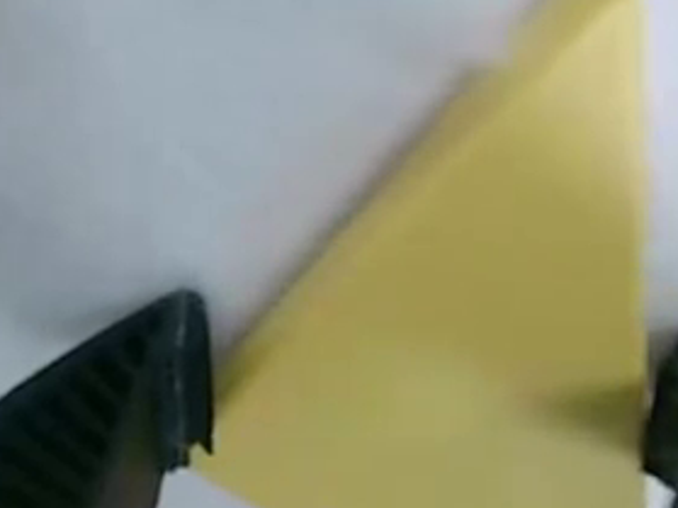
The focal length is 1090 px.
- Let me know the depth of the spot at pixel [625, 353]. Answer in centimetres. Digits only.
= 13.1
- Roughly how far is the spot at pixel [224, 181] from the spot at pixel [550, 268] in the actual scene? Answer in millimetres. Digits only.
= 38
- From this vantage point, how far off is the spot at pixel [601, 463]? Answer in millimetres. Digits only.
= 139
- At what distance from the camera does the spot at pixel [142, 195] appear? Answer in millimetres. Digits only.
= 121
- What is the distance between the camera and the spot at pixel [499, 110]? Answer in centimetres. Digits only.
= 11.5
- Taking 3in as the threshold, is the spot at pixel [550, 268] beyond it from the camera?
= yes
